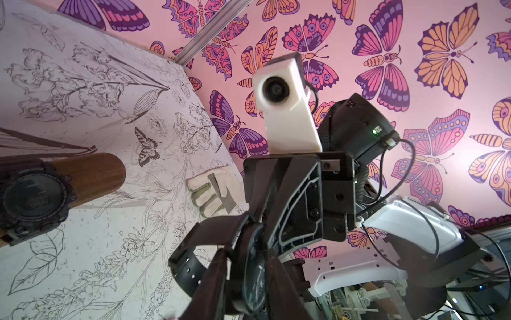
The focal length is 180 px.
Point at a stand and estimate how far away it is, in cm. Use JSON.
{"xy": [91, 177], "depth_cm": 20.5}
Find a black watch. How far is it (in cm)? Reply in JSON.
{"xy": [253, 266], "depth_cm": 8.6}
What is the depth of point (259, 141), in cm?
72.5
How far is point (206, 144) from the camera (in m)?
0.620
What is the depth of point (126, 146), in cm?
35.9
